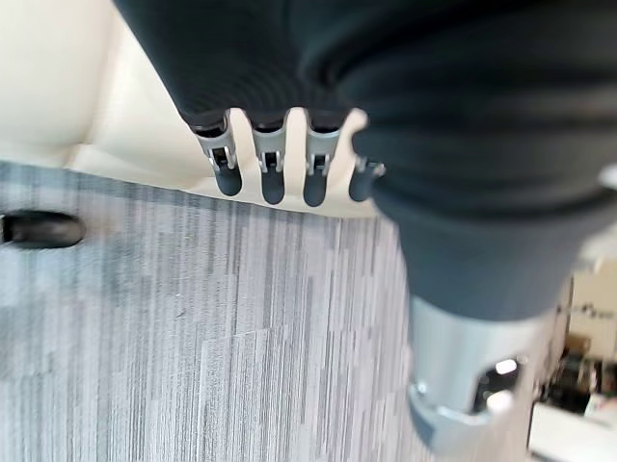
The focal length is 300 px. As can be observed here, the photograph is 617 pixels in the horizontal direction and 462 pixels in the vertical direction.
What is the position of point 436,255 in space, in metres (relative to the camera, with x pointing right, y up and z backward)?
(0.024, -0.001, -0.059)

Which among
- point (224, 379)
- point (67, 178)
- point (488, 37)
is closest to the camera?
point (488, 37)

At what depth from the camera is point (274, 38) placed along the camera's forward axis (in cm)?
5.9

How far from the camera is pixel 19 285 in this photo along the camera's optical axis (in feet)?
1.693

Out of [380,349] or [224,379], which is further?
[380,349]

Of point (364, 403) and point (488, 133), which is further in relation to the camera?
point (364, 403)

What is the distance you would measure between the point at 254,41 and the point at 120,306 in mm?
713

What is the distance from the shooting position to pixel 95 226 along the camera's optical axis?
58.8 centimetres

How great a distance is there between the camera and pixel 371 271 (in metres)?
1.340

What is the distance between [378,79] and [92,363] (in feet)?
2.505

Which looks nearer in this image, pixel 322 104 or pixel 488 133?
pixel 488 133

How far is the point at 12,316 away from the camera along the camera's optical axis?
51.1 centimetres

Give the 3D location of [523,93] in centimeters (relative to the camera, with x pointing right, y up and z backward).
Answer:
(2.9, 2.2, -4.2)

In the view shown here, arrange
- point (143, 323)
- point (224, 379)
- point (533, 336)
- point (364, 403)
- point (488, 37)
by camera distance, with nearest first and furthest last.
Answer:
point (488, 37), point (533, 336), point (143, 323), point (224, 379), point (364, 403)

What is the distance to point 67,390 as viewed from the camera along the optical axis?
57.8cm

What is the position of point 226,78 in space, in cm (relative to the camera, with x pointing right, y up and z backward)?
(-2.2, 4.2, -7.4)

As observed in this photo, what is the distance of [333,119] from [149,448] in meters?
0.877

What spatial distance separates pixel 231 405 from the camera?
85.5cm

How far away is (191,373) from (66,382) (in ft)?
0.834

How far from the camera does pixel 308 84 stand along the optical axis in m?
0.070

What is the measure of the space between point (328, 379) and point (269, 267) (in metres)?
0.555

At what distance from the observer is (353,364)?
50.66 inches

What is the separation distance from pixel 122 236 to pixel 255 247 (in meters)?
0.333
